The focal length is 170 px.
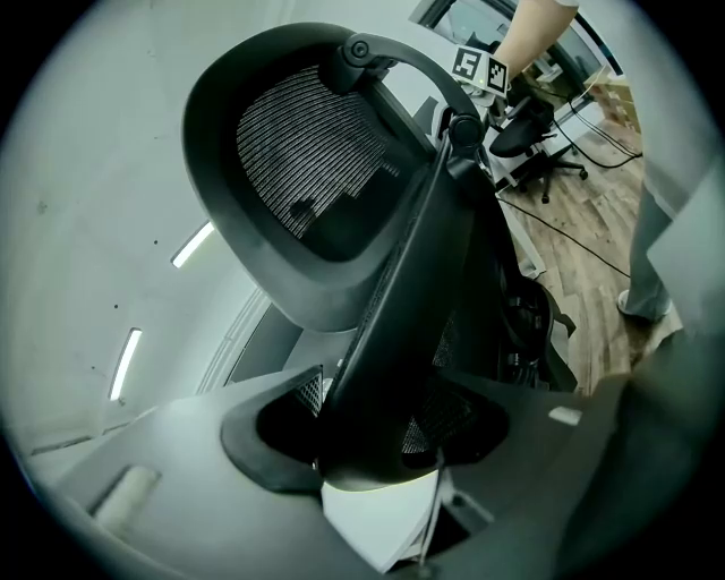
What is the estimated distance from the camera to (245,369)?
675 millimetres

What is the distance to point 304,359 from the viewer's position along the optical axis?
0.627m

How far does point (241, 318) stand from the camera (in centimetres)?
260.2

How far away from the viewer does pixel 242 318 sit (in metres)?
2.617

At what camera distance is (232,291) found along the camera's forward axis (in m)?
2.514

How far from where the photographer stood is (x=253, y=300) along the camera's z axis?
8.955ft

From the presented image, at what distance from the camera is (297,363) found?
2.008 ft

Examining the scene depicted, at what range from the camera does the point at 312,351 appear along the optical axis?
0.651 meters
